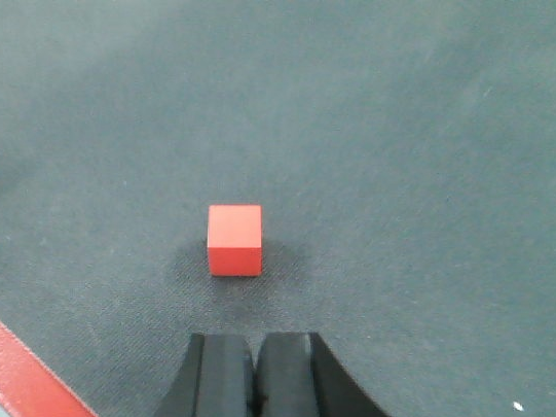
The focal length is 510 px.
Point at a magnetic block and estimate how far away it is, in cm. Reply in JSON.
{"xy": [234, 238], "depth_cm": 32.6}
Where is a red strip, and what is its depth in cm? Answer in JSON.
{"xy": [14, 371], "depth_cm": 30.7}
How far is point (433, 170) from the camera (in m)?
0.410
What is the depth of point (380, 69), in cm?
49.2
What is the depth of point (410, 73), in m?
0.488
